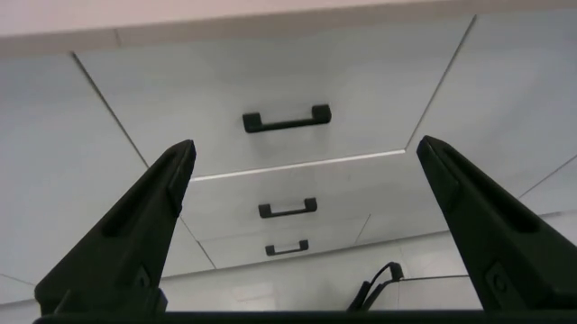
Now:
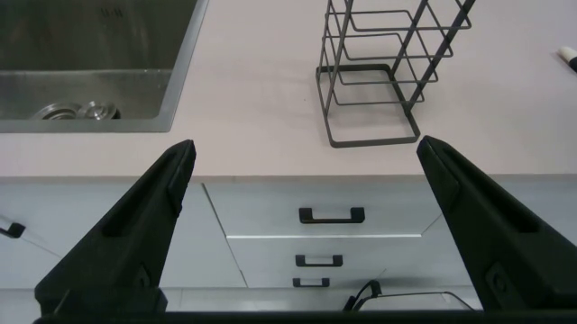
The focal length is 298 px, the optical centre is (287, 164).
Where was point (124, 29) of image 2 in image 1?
out of view
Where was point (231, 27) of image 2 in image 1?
out of view
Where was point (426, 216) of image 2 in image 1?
[408, 100]
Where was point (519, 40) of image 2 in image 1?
out of view
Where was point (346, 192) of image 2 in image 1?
[294, 53]
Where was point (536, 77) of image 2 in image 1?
out of view
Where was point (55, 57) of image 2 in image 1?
out of view
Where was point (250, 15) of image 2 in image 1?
out of view
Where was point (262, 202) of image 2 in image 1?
[182, 91]
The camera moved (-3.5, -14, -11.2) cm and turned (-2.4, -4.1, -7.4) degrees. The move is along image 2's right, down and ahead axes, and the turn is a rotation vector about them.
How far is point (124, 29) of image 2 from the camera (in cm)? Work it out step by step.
Match in image 1: out of view, so can't triangulate
Depth by eye ≈ 65.1 cm
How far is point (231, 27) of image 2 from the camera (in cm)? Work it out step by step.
Match in image 1: out of view, so can't triangulate
Depth by eye ≈ 55.2 cm
